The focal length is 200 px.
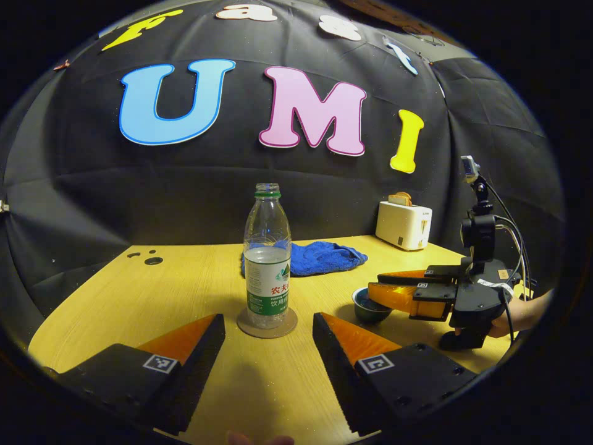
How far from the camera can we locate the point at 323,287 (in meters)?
0.403

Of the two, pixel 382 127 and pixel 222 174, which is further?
pixel 382 127

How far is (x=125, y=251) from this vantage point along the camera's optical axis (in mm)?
446

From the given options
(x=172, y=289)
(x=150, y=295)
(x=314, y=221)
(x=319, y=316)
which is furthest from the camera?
(x=314, y=221)

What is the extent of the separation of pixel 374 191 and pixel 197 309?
68.8 centimetres

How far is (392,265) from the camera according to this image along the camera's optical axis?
519mm

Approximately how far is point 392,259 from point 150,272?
68.0cm

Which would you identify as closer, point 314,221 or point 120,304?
point 120,304

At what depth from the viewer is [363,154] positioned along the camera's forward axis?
0.613 m

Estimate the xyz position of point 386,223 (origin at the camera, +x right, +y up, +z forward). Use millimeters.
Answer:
(355, -3, 715)

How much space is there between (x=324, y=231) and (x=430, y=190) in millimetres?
599

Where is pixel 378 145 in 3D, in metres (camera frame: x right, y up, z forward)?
(0.309, 0.311, 0.624)

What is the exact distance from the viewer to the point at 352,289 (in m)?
0.394

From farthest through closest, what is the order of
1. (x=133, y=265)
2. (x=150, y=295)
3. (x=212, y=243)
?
(x=212, y=243) → (x=133, y=265) → (x=150, y=295)

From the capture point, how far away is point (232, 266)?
0.464 meters

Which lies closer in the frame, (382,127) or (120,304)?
(120,304)

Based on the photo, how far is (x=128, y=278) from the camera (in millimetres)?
317

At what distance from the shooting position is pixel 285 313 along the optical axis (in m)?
0.270

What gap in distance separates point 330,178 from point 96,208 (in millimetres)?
747

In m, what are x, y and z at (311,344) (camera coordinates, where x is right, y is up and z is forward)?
(0.030, -0.197, 0.233)

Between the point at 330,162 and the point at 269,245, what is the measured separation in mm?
450

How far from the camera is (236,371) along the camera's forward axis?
0.549 feet

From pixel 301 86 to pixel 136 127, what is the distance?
48.3 cm
